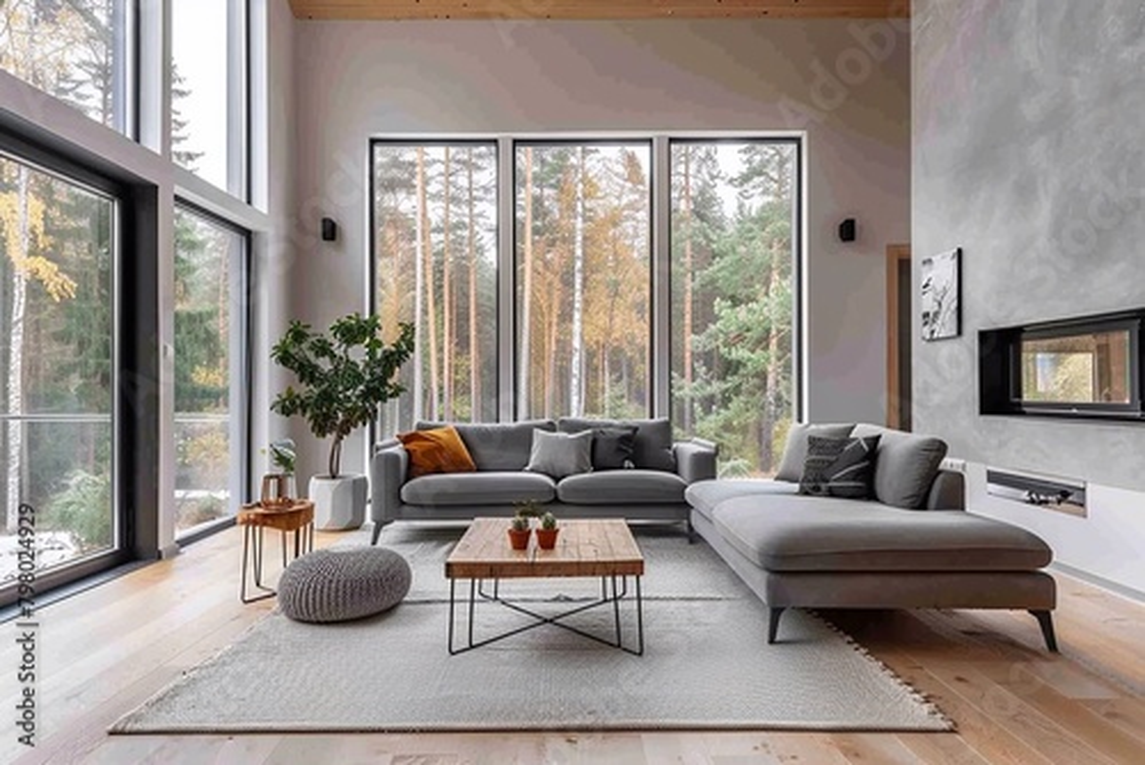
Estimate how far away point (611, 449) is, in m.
4.660
